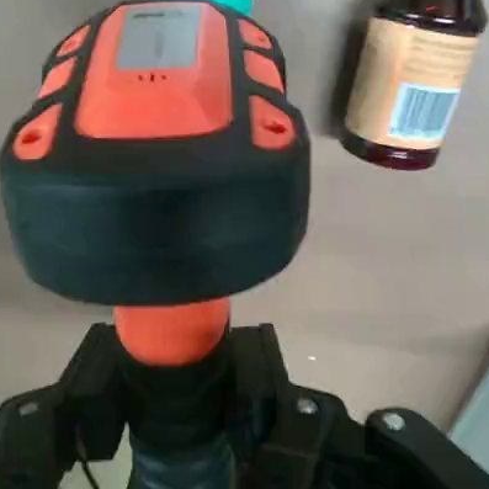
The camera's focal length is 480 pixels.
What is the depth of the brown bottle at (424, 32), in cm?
18.5
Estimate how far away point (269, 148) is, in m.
0.080
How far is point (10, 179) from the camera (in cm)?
7.8
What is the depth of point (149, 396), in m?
0.113
